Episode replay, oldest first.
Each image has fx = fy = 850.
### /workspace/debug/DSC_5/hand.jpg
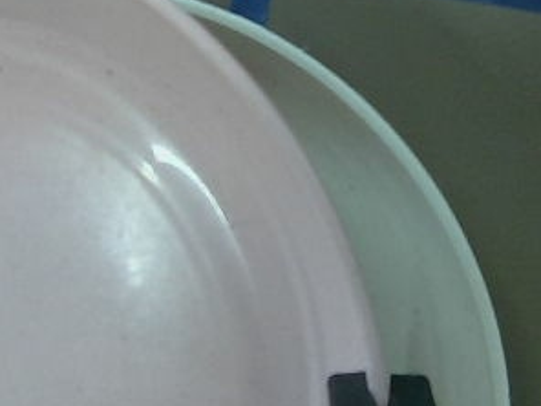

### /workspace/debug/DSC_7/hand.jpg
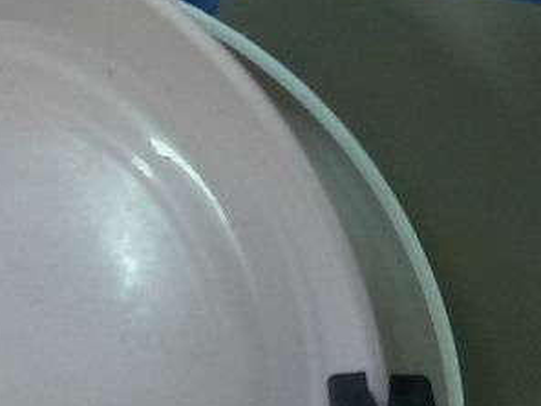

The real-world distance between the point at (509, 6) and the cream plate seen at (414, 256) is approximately 0.06 metres.
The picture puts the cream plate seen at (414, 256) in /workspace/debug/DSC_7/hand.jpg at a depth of 0.19 metres.
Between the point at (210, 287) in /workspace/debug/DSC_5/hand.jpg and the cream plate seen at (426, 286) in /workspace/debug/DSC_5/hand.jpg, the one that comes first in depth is the point at (210, 287) in /workspace/debug/DSC_5/hand.jpg.
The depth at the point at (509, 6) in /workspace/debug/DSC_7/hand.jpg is 0.18 metres.
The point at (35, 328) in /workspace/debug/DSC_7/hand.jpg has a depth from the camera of 0.22 metres.
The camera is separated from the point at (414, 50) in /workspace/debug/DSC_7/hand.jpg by 0.19 metres.
